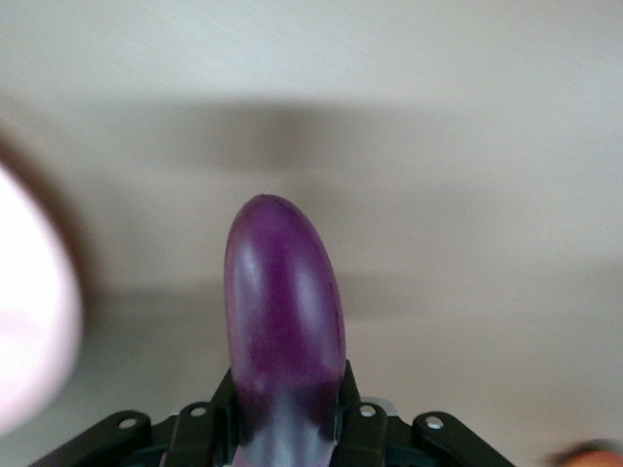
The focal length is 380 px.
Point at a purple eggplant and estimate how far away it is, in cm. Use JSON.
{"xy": [282, 296], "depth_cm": 10.6}
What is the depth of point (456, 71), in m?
0.187
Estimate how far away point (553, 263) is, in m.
0.236
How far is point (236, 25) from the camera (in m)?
0.169
